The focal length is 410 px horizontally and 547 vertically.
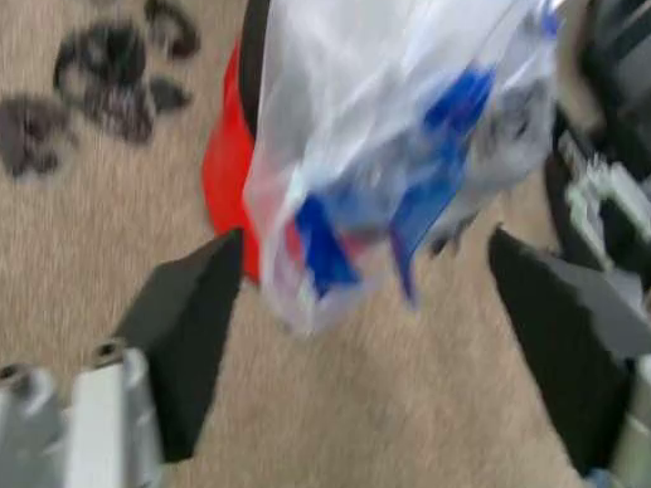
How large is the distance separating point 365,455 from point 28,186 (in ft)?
1.225

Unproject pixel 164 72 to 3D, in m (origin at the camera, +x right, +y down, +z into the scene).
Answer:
(-0.174, -0.140, 0.447)

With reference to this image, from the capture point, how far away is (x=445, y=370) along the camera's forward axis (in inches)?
20.83

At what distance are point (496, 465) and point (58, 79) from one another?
0.594 metres

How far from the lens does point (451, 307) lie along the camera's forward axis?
0.569 meters

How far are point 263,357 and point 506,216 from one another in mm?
496

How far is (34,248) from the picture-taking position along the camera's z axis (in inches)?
13.44

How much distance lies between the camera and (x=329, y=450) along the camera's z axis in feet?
1.373

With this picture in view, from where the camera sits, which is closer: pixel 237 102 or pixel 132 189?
pixel 237 102

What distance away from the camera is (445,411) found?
0.509 m

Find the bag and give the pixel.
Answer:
(398, 136)

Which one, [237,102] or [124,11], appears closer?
[237,102]

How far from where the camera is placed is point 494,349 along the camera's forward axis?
1.922ft

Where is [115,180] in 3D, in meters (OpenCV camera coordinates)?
(-0.199, -0.045, 0.390)

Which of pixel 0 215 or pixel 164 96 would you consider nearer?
pixel 0 215

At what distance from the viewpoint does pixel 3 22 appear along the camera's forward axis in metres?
0.383

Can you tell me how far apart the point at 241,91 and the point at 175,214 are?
15.2cm

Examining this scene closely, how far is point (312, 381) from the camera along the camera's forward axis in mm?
433
